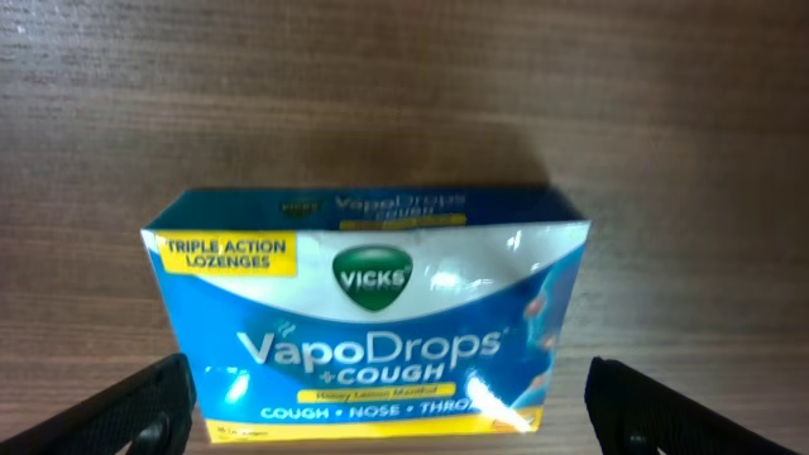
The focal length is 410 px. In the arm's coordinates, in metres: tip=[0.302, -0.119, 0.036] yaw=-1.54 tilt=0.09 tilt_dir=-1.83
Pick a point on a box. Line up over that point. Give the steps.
Box: pixel (367, 301)
Going straight down, the gripper lands at: (395, 331)
Gap right in the image: about -0.008 m
Gap up in the image: about 0.010 m
Image right, in the arm's axes = (cos(yaw), sin(yaw)) = (cos(-1.54), sin(-1.54)) = (0.031, -1.000)
Image up, in the arm's axes = (-sin(yaw), cos(yaw)) = (1.000, 0.031)
Move = gap right * image right + gap up * image up = -0.008 * (0.031, -1.000) + 0.010 * (1.000, 0.031) = (0.010, 0.008) m
Goal = tip + move = (0.302, -0.119) + (0.010, 0.008) = (0.312, -0.111) m
Length of the move = sqrt(0.010^2 + 0.008^2) = 0.013 m
Already lined up (within 0.02 m)? 0.013 < 0.02, so yes
